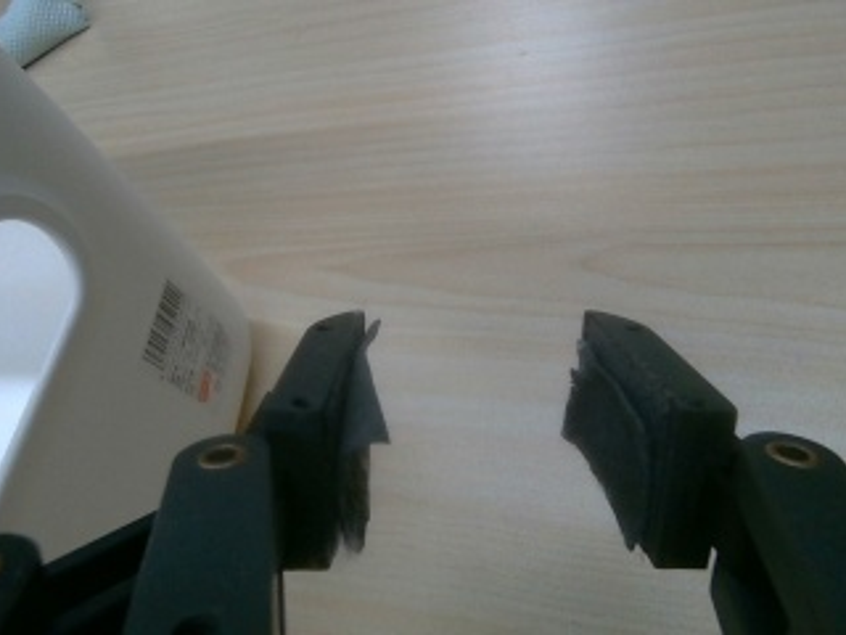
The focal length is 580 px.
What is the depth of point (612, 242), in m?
0.195
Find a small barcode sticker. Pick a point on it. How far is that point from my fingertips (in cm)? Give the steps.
Where the fingertips would meet: at (467, 361), depth ≈ 11.2 cm
Small barcode sticker: at (186, 350), depth ≈ 16.6 cm
Forward = object depth - fingertip depth = 16.6 - 11.2 = 5.4 cm
Right of the fingertips ≈ -7.7 cm
Down from the fingertips ≈ 0.1 cm
Straight-line distance = sqrt(forward^2 + right^2 + down^2) = sqrt(5.4^2 + (-7.7)^2 + 0.1^2) = 9.4 cm
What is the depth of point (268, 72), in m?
0.299
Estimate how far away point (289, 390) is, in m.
0.076
